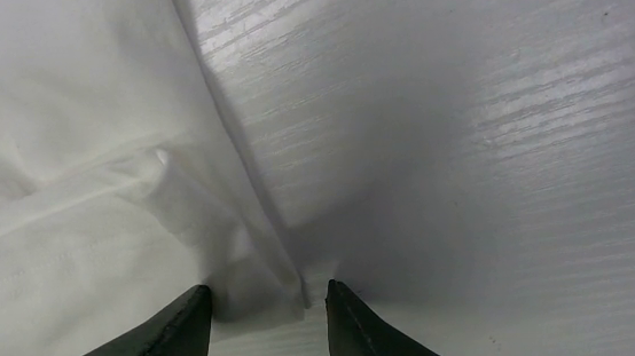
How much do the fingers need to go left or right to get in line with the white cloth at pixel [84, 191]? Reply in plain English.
Laterally, the white cloth lies away from the gripper tips by 6.2 cm to the left.
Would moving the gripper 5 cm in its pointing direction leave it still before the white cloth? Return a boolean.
False
